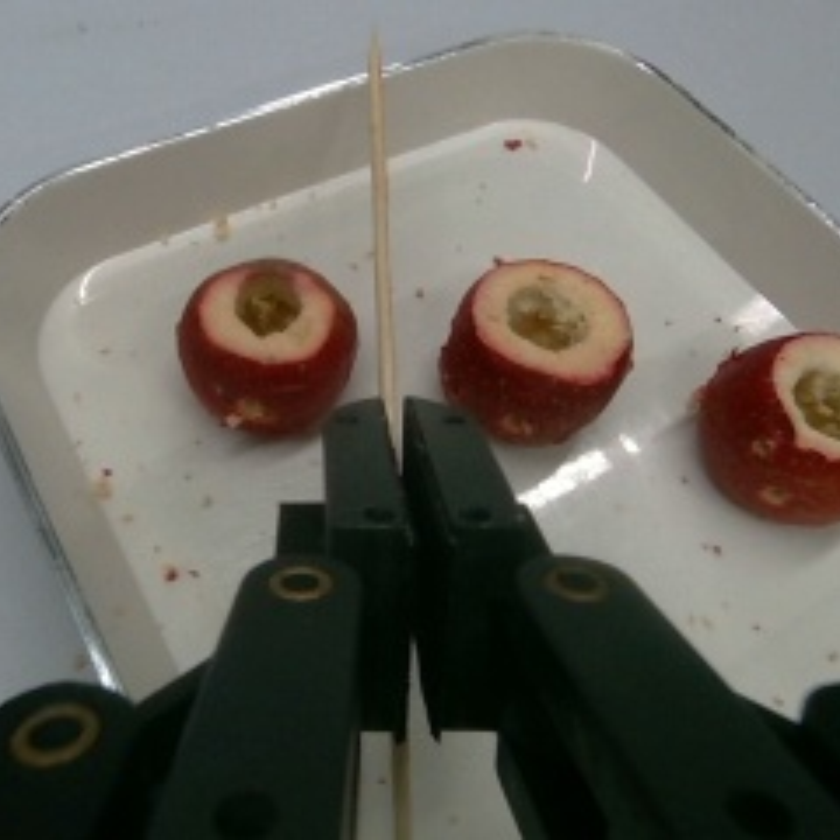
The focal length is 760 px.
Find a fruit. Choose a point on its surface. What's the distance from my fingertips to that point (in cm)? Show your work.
Where the fingertips would meet: at (380, 470), depth ≈ 11.4 cm
Fruit: at (806, 411), depth ≈ 12.3 cm
Ahead = object depth - fingertip depth = 12.3 - 11.4 = 0.9 cm
Right of the fingertips ≈ 7.0 cm
Down from the fingertips ≈ -0.9 cm
Straight-line distance = √(ahead² + right² + down²) = √(0.9² + 7.0² + (-0.9)²) = 7.1 cm
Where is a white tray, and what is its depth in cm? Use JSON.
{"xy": [565, 162], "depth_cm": 17.0}
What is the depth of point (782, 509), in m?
0.120
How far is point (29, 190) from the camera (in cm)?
13.1
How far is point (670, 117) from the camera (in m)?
0.161
